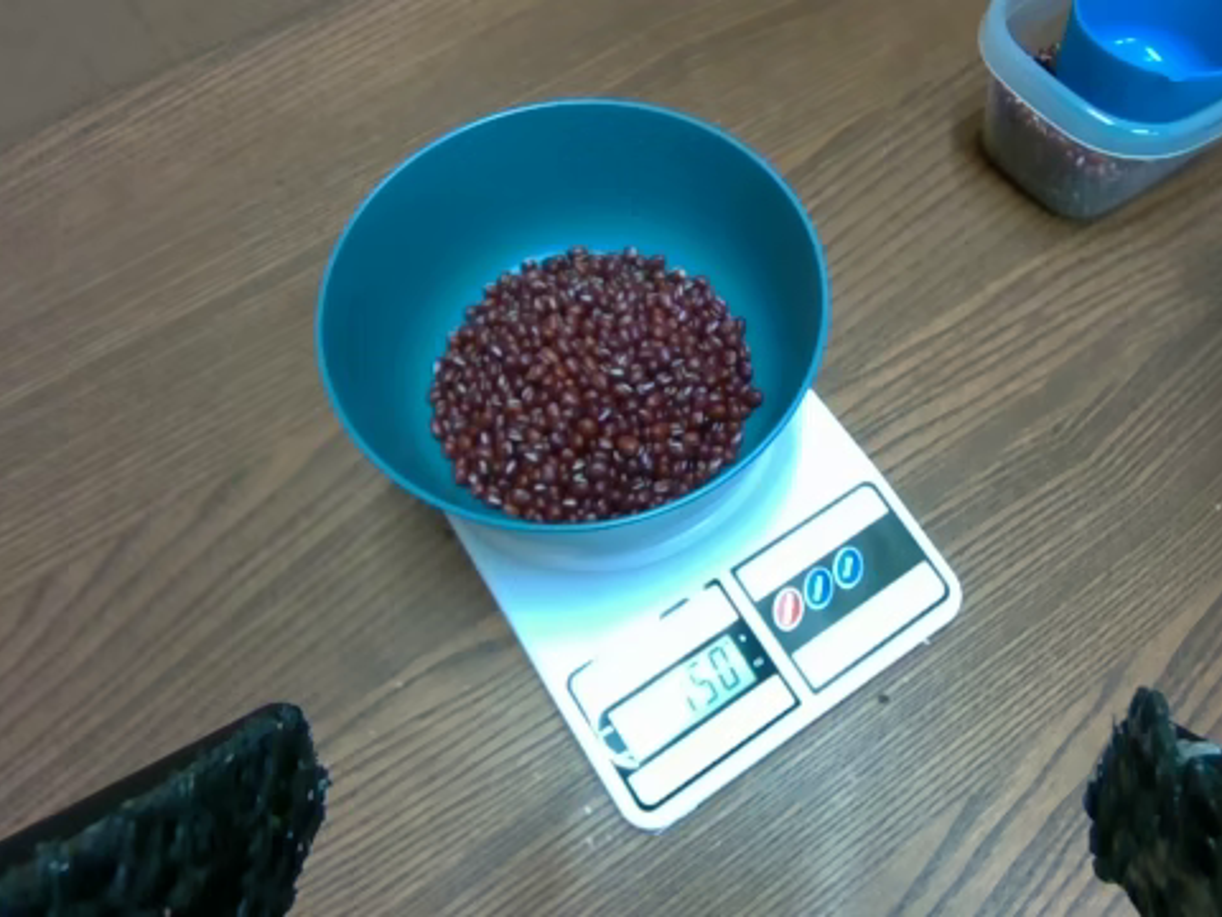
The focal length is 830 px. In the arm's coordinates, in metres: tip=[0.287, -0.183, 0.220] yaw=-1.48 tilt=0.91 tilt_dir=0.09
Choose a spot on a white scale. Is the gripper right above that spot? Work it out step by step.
White scale: at (706, 627)
Where the gripper would land: (711, 826)
Offset right in the picture ≈ -0.003 m
Offset up in the picture ≈ 0.068 m
Picture right, in the arm's axes = (cos(yaw), sin(yaw)) = (cos(-1.48), sin(-1.48)) = (0.091, -0.996)
Picture up, in the arm's axes = (-sin(yaw), cos(yaw)) = (0.996, 0.091)
Move = offset right × picture right + offset up × picture up = -0.003 × (0.091, -0.996) + 0.068 × (0.996, 0.091) = (0.067, 0.009) m
New position = tip + move = (0.287, -0.183) + (0.067, 0.009) = (0.354, -0.174) m
Length of the move = √(0.067² + 0.009²) = 0.068 m
Lined up (within 0.02 m)? 0.068 ≥ 0.02, so no
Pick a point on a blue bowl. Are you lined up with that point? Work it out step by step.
Blue bowl: at (599, 174)
Where the gripper would land: (711, 826)
Offset right in the picture ≈ -0.048 m
Offset up in the picture ≈ 0.231 m
Picture right, in the arm's axes = (cos(yaw), sin(yaw)) = (cos(-1.48), sin(-1.48)) = (0.091, -0.996)
Picture up, in the arm's axes = (-sin(yaw), cos(yaw)) = (0.996, 0.091)
Move = offset right × picture right + offset up × picture up = -0.048 × (0.091, -0.996) + 0.231 × (0.996, 0.091) = (0.226, 0.069) m
New position = tip + move = (0.287, -0.183) + (0.226, 0.069) = (0.513, -0.114) m
Length of the move = √(0.226² + 0.069²) = 0.236 m
Lined up (within 0.02 m)? 0.236 ≥ 0.02, so no
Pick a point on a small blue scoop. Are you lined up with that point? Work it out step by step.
Small blue scoop: at (1159, 77)
Where the gripper would land: (711, 826)
Offset right in the picture ≈ 0.186 m
Offset up in the picture ≈ 0.291 m
Picture right, in the arm's axes = (cos(yaw), sin(yaw)) = (cos(-1.48), sin(-1.48)) = (0.091, -0.996)
Picture up, in the arm's axes = (-sin(yaw), cos(yaw)) = (0.996, 0.091)
Move = offset right × picture right + offset up × picture up = 0.186 × (0.091, -0.996) + 0.291 × (0.996, 0.091) = (0.307, -0.159) m
New position = tip + move = (0.287, -0.183) + (0.307, -0.159) = (0.594, -0.342) m
Length of the move = √(0.307² + (-0.159)²) = 0.346 m
Lined up (within 0.02 m)? 0.346 ≥ 0.02, so no
